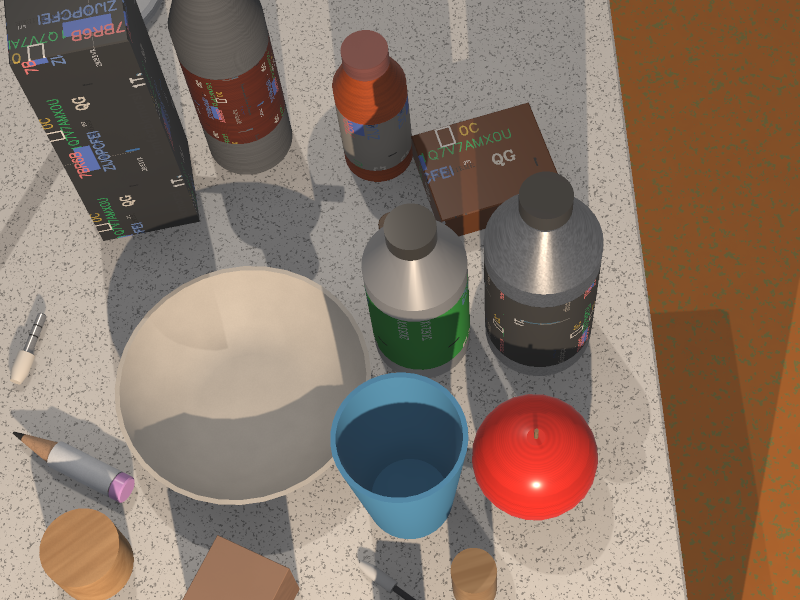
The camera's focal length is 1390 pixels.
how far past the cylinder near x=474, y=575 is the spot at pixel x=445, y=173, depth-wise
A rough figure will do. 0.13 meters
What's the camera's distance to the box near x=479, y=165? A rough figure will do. 0.93 meters
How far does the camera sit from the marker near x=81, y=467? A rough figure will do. 0.87 meters
